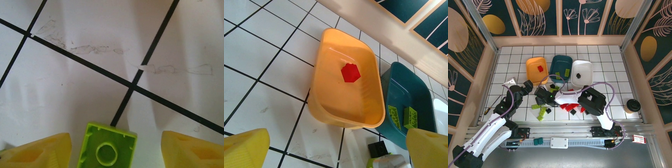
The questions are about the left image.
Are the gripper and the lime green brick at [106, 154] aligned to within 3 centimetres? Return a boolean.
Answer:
True
